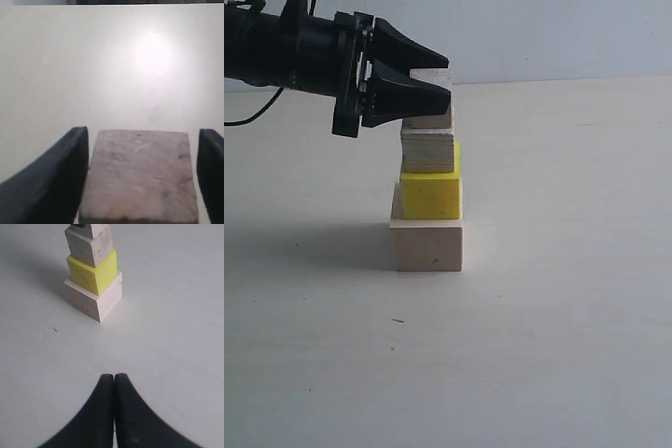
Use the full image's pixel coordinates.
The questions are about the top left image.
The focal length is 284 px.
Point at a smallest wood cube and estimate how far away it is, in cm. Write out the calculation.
Position in the image: (142, 175)
Edge pixels: (87, 177), (192, 177)
Size in pixels = 192 - 87 = 105 px
Physical size: about 3.7 cm
Depth = focal length * physical size / size in pixels = 284 * 3.7 / 105 = 10.0 cm
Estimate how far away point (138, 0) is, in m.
2.55
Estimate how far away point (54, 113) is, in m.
0.46
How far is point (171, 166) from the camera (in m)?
0.10
